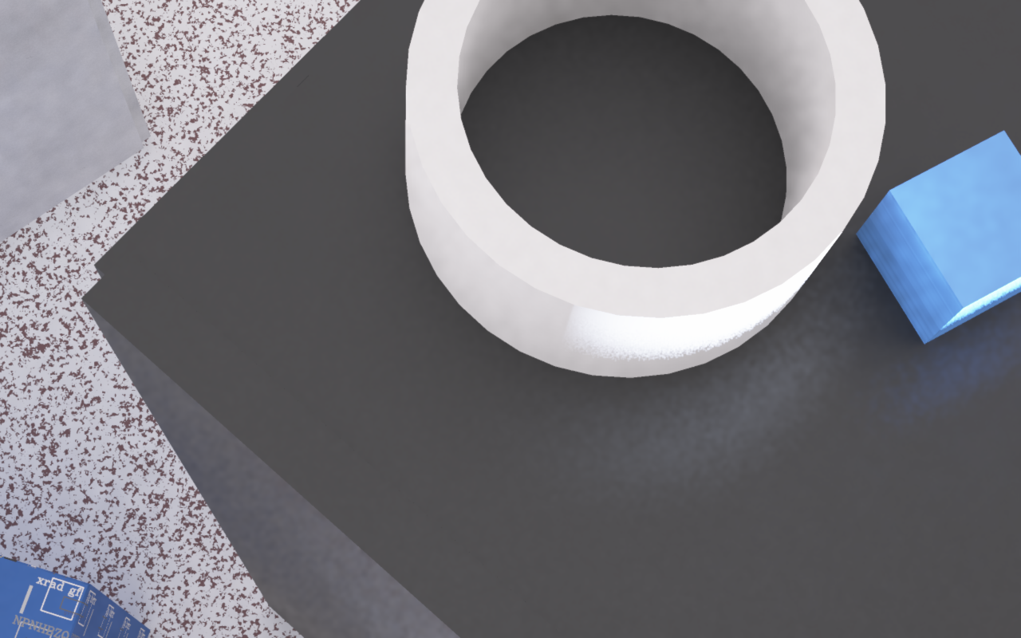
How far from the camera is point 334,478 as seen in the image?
382 mm

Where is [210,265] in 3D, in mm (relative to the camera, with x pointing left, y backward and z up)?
(65, -394, 12)

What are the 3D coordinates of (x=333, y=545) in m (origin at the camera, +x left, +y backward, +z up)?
(0.041, -0.419, -0.053)

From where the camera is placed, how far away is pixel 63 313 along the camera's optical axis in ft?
3.211

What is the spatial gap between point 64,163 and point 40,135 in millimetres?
47

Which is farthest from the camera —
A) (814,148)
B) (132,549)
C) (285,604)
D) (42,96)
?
(132,549)

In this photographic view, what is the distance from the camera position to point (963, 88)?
1.364ft

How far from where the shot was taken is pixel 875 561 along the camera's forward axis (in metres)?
0.385

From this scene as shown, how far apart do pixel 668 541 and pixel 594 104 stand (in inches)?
3.95

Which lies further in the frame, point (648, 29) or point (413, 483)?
point (648, 29)

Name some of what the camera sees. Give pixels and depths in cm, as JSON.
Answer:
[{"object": "cube", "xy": [952, 237], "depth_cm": 37.5}]

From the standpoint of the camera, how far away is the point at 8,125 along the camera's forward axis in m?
0.879

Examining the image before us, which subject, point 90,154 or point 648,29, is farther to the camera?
point 90,154

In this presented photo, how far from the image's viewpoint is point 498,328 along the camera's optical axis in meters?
0.387

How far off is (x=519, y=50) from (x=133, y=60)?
0.651 m

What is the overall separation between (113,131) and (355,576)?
0.574m

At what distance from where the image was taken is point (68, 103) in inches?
35.47

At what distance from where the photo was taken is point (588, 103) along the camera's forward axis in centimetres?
40.9
